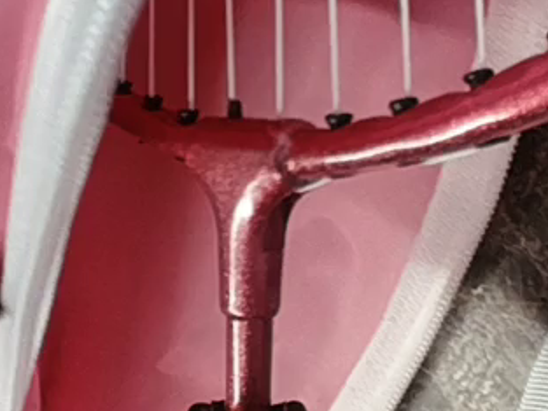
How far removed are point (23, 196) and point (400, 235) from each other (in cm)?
8.9

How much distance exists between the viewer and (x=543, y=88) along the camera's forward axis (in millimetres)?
62

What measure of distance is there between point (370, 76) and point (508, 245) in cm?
5.1

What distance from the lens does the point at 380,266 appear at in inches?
5.68

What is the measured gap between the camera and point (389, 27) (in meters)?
0.133

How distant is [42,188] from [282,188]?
3.3 centimetres

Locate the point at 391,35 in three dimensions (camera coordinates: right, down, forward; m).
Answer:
(0.027, -0.039, 0.133)

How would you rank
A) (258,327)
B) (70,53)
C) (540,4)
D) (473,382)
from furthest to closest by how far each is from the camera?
(473,382)
(540,4)
(258,327)
(70,53)

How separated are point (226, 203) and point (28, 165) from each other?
27 mm

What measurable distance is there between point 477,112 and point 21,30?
2.13 inches

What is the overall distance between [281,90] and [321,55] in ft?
0.053

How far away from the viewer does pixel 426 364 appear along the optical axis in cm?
13.8

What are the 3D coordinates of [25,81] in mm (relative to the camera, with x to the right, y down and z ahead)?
(-31, -15, 69)

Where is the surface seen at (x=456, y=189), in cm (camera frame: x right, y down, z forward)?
(4.0, -0.3, 12.9)

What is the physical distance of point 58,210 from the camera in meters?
0.082

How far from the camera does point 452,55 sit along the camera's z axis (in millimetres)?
123

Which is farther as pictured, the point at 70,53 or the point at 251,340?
the point at 251,340

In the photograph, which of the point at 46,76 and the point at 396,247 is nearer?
the point at 46,76

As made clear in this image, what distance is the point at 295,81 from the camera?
155 mm

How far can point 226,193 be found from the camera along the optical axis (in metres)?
0.081

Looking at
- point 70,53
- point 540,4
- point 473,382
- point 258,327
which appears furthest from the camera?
point 473,382

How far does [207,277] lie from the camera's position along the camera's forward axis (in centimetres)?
18.3

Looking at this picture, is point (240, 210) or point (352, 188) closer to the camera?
point (240, 210)
